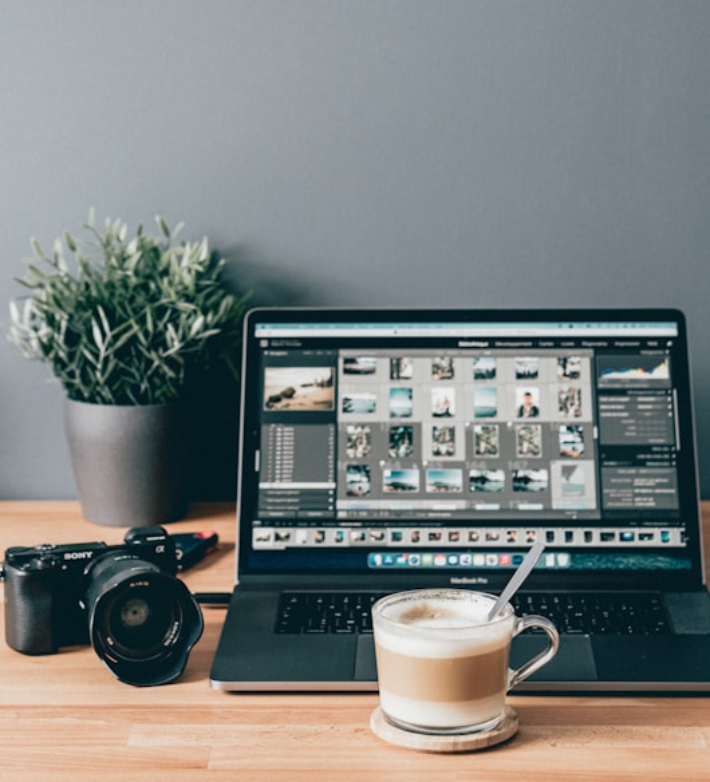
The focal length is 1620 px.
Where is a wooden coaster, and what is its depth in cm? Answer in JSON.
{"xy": [445, 739], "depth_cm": 98.1}
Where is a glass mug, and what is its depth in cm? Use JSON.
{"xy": [449, 659], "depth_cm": 97.5}
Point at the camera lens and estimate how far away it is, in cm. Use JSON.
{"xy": [141, 620], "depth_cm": 109.3}
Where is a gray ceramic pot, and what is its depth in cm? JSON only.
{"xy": [127, 462], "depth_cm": 134.7}
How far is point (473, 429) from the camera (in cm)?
124.5
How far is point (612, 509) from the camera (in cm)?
122.1
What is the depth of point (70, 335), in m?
1.361
